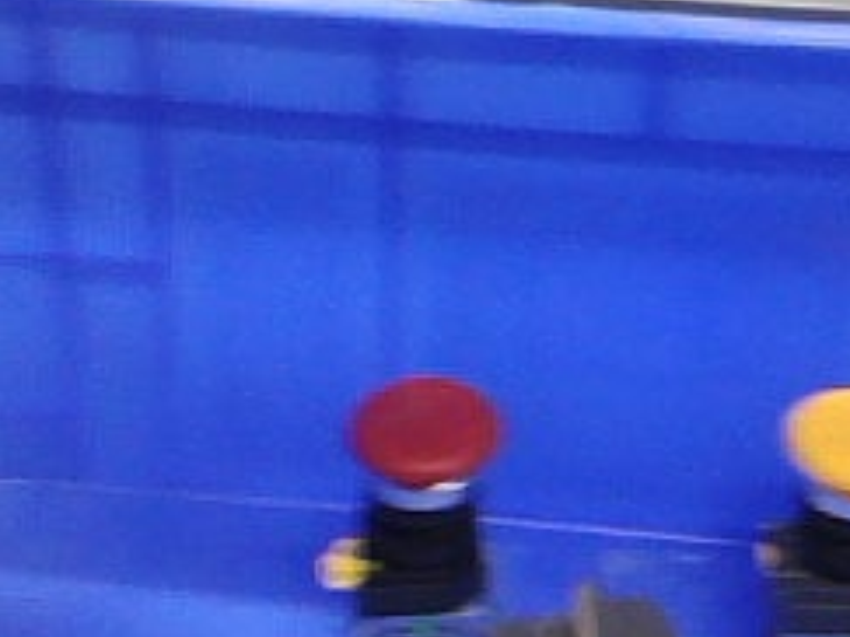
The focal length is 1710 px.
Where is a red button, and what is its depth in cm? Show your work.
Pixel: (425, 432)
Endpoints: (351, 430), (498, 430)
Size in the image = 498 − 351 = 147 px
Real size ≈ 3.5 cm
Depth = focal length × real size / size in the image = 1710 × 3.5 / 147 = 40.7 cm
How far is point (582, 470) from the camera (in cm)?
47.8
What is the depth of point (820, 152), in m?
0.42
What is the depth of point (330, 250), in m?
0.45
